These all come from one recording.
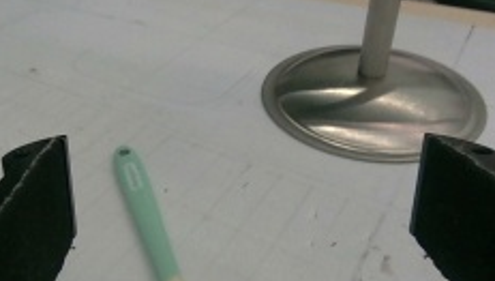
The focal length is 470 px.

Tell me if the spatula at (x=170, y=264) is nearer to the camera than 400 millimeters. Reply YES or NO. YES.
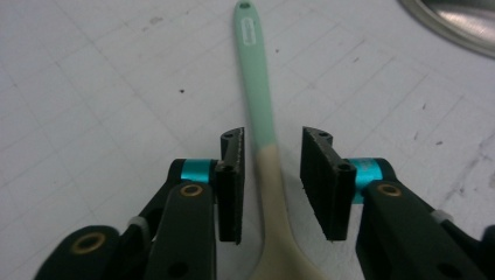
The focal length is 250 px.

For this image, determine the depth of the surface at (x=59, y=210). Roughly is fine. 108 millimeters.
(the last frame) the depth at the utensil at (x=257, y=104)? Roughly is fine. 129 millimeters.
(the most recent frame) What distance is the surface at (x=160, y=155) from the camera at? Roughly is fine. 119 millimeters.
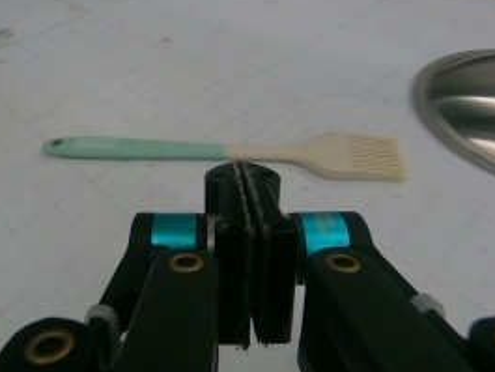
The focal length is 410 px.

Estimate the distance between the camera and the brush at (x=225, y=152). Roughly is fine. 234 millimeters.
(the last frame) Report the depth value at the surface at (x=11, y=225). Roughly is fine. 192 millimeters.
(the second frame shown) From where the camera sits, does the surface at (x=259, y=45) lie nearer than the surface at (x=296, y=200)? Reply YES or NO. NO.
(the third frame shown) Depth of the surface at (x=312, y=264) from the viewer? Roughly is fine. 71 millimeters.
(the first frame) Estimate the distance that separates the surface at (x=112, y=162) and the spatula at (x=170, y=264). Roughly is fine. 89 millimeters.
